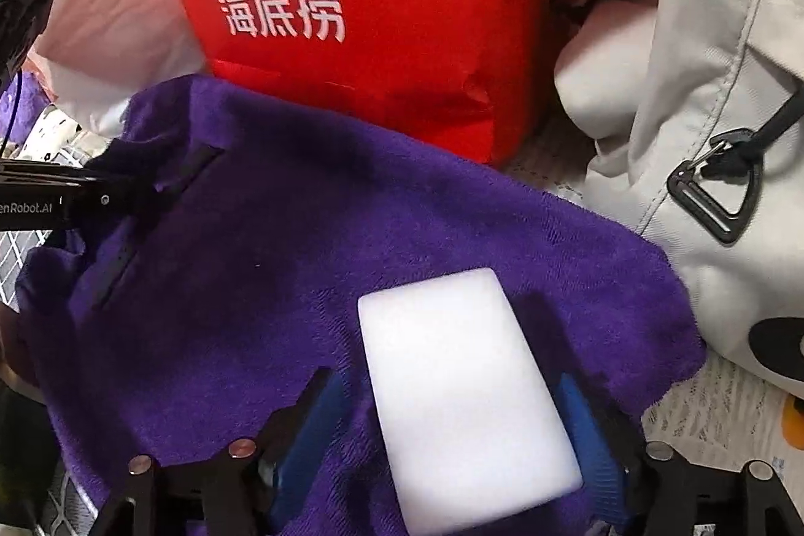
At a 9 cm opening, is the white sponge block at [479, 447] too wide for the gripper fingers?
no
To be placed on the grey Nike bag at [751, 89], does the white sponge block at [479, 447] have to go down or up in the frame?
up
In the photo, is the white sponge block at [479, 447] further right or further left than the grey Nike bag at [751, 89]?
left
